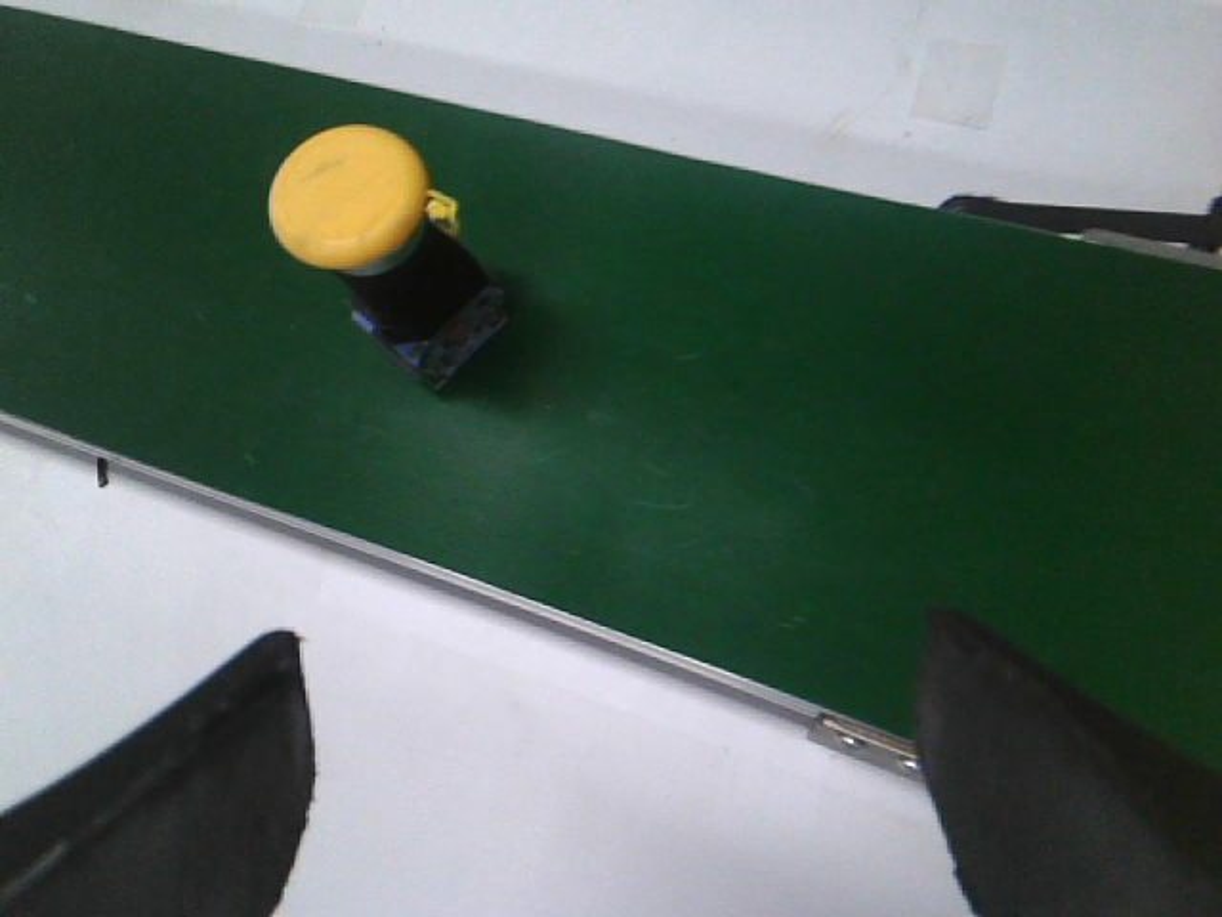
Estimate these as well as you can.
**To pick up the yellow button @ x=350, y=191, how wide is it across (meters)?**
0.035 m

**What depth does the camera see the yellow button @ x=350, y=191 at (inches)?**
8.2 in

